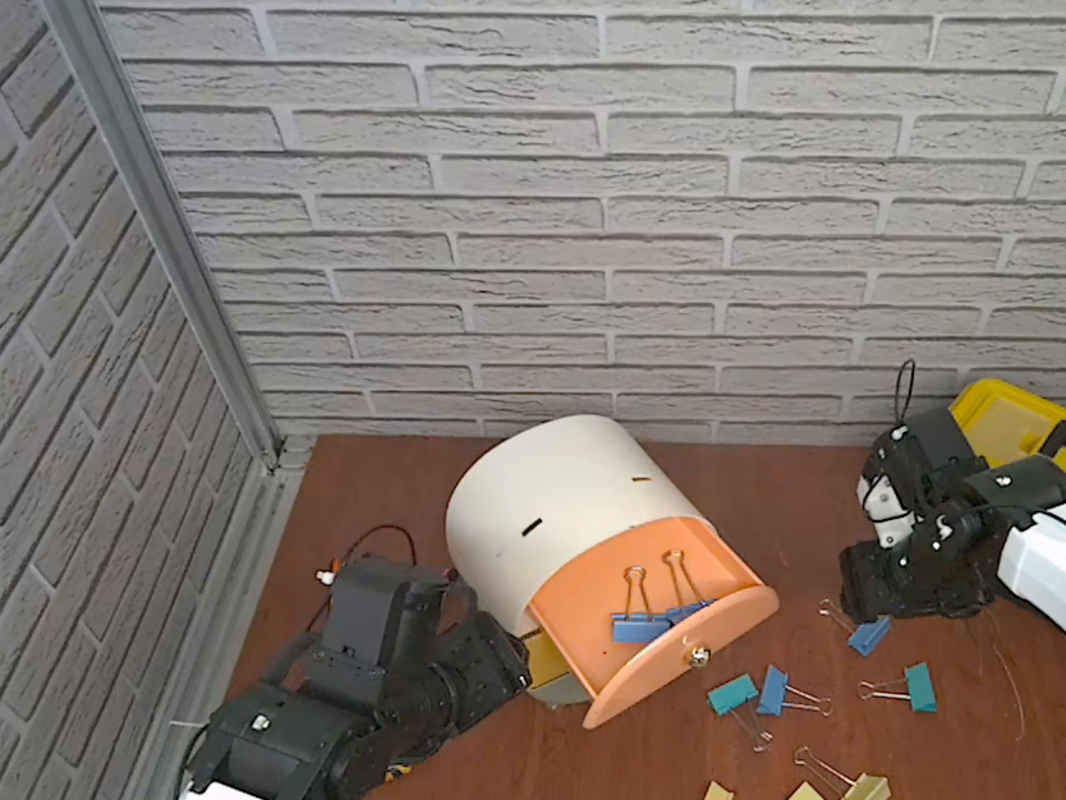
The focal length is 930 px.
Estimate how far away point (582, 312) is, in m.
1.111
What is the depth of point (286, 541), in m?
1.135
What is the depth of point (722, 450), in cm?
124.4
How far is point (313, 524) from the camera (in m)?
1.157
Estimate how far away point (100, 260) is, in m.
0.908
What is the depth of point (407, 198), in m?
1.004
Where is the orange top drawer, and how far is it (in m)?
(578, 614), 0.843 m
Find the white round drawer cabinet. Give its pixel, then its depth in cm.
(551, 488), 90.3 cm
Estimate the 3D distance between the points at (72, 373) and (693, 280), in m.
0.641
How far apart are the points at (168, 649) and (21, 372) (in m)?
0.366
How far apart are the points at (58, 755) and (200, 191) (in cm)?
58.9
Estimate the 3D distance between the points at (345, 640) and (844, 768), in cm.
57.1
